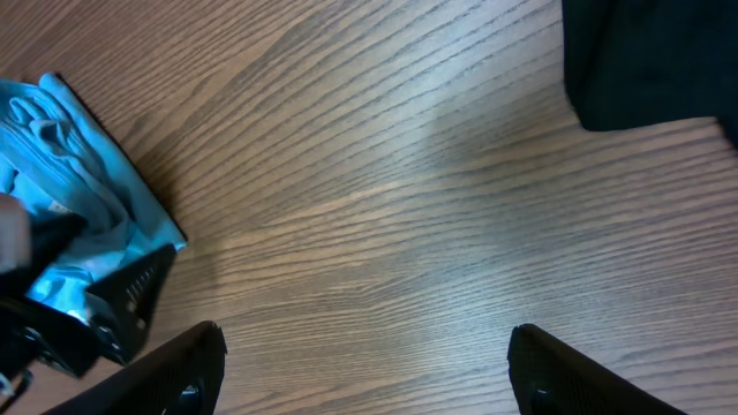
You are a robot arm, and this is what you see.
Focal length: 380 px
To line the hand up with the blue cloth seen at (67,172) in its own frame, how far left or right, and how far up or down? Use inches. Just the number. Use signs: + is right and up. [-9.9, -1.3]
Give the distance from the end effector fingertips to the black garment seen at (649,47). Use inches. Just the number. 7.7
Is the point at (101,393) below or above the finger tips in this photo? below
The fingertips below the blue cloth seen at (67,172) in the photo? yes
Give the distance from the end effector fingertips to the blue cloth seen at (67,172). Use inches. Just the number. 13.3
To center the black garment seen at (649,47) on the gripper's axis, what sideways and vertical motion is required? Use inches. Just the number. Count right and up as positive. [5.4, 2.6]
